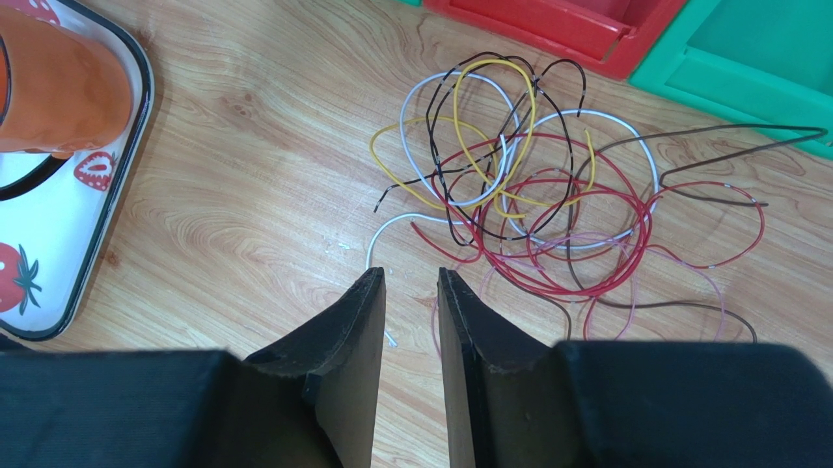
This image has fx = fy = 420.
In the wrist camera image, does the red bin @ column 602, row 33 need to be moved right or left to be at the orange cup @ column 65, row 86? Left
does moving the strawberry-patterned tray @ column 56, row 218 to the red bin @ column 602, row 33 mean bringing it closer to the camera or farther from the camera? Closer
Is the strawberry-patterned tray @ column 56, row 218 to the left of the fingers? Yes
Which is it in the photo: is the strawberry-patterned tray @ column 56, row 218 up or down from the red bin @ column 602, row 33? Down
